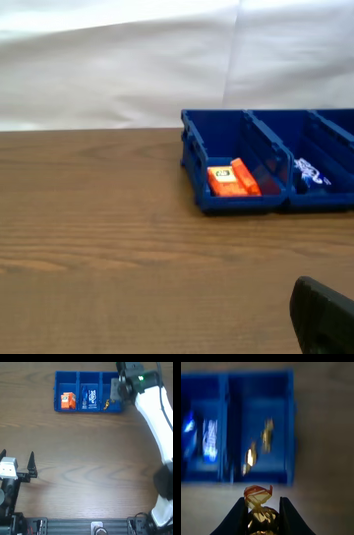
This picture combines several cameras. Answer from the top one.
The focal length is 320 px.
Question: Compared with the jaws, is the tray located at <334, 198> on the left or the right?
Answer: right

Question: Distance of the tray located at <334, 198> from the lens (millimeters)? Digits only.
Answer: 374

